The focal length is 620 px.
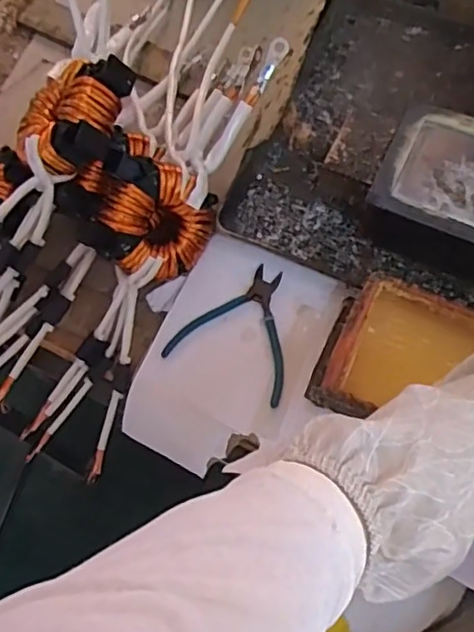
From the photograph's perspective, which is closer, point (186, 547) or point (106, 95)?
point (186, 547)

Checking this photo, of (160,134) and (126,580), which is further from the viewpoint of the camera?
(160,134)

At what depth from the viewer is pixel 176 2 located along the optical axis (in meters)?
0.84

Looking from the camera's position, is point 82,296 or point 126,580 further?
point 82,296

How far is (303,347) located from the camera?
25.01 inches

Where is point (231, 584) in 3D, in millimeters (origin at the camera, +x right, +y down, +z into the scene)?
(-2, 101, 235)

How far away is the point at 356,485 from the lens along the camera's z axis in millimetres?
294

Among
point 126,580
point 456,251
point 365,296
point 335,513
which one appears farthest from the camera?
point 456,251

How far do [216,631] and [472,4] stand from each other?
86.2cm

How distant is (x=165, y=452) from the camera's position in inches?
25.38

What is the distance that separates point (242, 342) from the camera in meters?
0.65

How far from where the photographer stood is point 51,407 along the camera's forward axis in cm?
65.5

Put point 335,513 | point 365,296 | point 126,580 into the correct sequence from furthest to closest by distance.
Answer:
point 365,296
point 335,513
point 126,580

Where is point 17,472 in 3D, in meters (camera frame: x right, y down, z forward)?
(-0.330, 0.236, 0.934)

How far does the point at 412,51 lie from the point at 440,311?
38.7cm

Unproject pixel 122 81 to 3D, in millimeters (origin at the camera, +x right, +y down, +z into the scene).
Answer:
(-112, -230, 603)

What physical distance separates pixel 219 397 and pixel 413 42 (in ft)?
1.70

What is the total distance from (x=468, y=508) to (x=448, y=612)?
14.15 inches

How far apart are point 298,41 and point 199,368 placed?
412 millimetres

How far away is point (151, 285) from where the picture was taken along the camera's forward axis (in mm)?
659

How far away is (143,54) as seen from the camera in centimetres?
80.4

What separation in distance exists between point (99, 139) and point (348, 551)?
460 mm

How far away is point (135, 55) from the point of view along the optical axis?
0.80 meters
